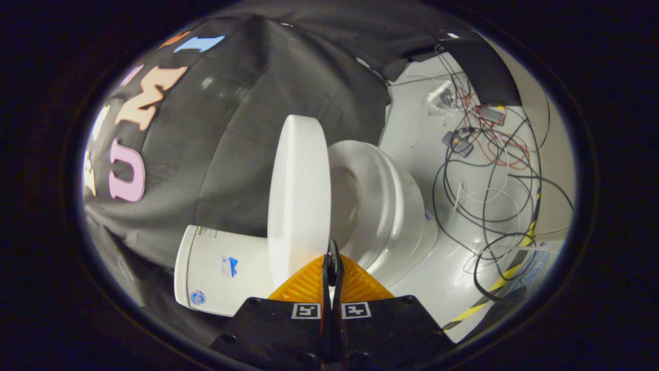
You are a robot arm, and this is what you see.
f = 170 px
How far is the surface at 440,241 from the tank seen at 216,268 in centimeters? 64.7 centimeters.
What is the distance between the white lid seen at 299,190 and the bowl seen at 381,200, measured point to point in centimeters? 11.4 centimeters.
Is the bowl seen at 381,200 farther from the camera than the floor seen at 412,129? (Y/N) N.
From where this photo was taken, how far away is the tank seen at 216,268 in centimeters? 31.7 centimeters.
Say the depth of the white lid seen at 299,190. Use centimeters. 12.9 centimeters.
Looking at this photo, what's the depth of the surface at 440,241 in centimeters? 42.4 centimeters.
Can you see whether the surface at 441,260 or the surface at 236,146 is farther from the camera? The surface at 236,146.
